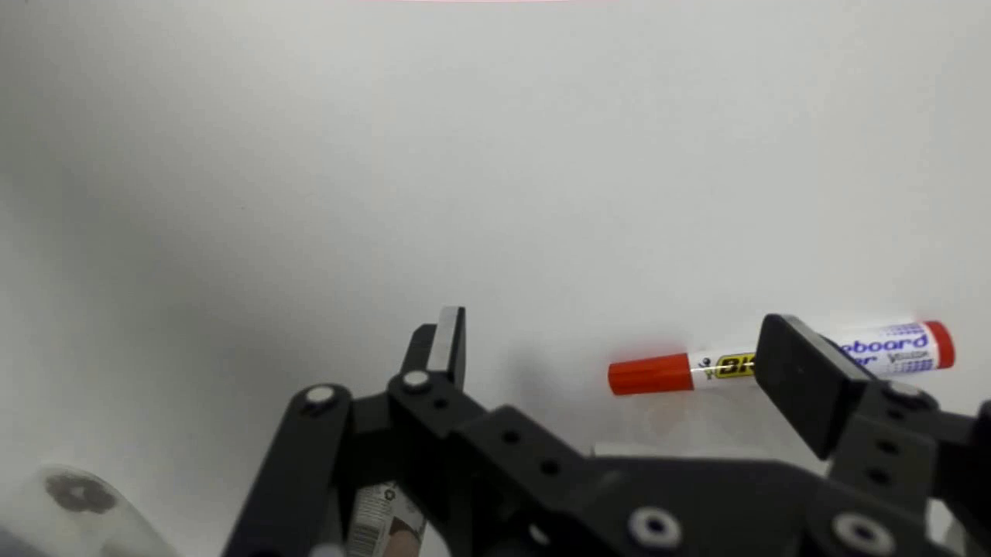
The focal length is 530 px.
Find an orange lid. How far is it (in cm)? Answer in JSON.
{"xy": [655, 374], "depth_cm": 25.1}
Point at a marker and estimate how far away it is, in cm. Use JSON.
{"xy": [896, 349], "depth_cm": 21.8}
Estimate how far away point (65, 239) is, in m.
0.271
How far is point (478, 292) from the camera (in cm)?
25.3
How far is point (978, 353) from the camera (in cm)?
23.3
